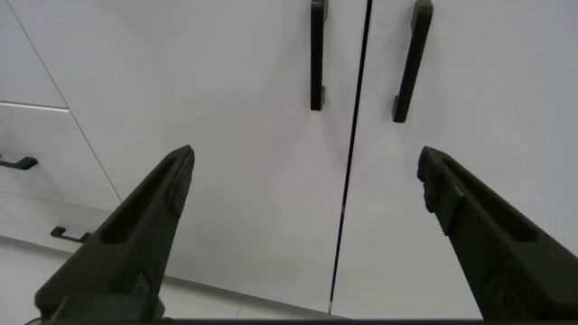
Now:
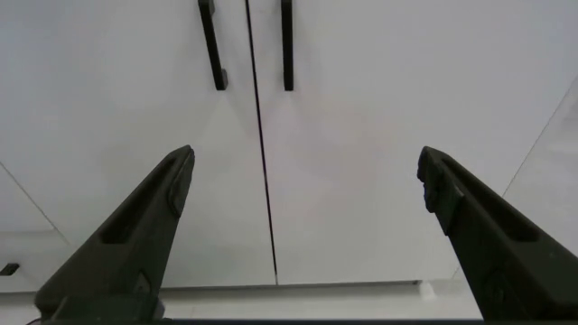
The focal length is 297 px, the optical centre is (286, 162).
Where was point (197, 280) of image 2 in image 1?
[247, 286]
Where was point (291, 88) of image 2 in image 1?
[401, 121]
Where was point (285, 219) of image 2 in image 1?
[355, 252]
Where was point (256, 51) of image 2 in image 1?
[368, 70]
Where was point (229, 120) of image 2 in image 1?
[317, 141]
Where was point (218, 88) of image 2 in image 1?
[312, 107]
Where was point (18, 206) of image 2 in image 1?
[99, 186]
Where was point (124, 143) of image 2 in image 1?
[201, 146]
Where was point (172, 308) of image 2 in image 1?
[219, 307]
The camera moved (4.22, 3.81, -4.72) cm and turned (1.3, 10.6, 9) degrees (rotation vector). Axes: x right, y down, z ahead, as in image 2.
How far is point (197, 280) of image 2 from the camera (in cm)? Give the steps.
Match in image 1: (247, 286)
Lens distortion: small
With the camera's turn undone = (247, 286) rotated by (-1.3, -10.6, -9) degrees = (210, 308)
Parallax in y = 308 − 280 = 28 px
Pixels from centre = 308 − 162 = 146 px
Depth = (focal length × move down − pixels from centre × move ahead) / parallax = (297 × 3.81 − 146 × (-4.72)) / 28 = (1131.57 − (-689.12)) / 28 = 1820.69 / 28 = 65.0 cm
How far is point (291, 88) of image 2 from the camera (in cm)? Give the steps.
Match in image 1: (401, 121)
Lens distortion: small
With the camera's turn undone = (401, 121) rotated by (-1.3, -10.6, -9) degrees = (335, 117)
Parallax in x = 335 − 291 = 44 px
Pixels from centre = 335 − 286 = 49 px
Depth = (focal length × move right − pixels from centre × move ahead) / parallax = (297 × 4.22 − 49 × (-4.72)) / 44 = (1253.34 − (-231.28)) / 44 = 1484.62 / 44 = 33.7 cm
